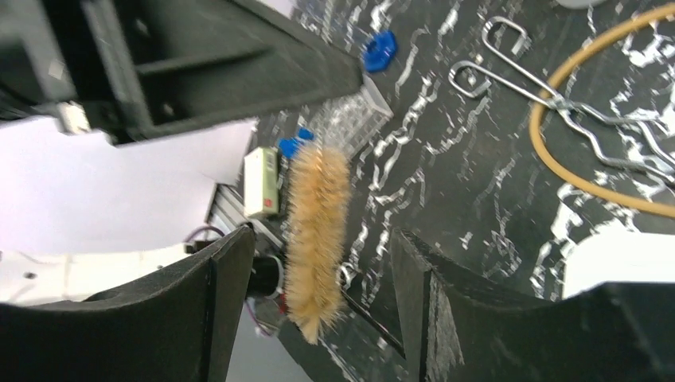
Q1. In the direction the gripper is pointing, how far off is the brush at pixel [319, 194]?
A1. 14mm.

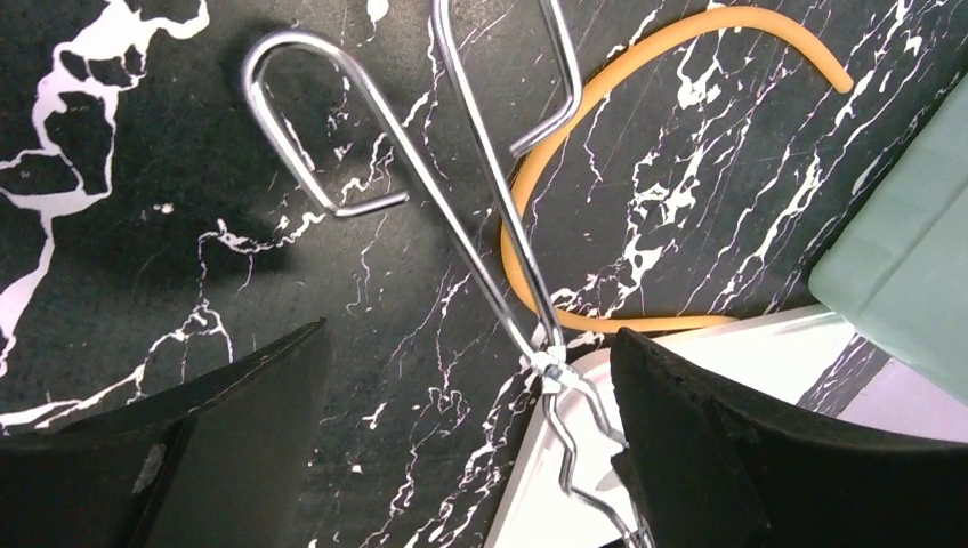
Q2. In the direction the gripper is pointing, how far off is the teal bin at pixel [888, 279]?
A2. 106mm.

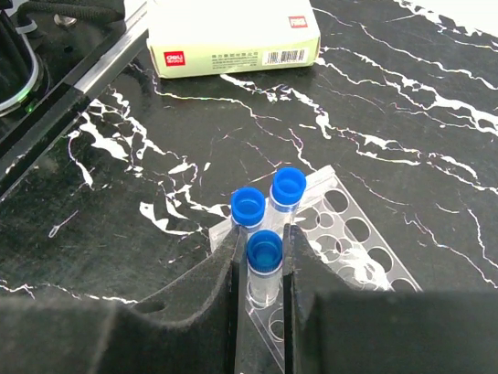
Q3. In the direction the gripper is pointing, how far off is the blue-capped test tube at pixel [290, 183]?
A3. 13mm.

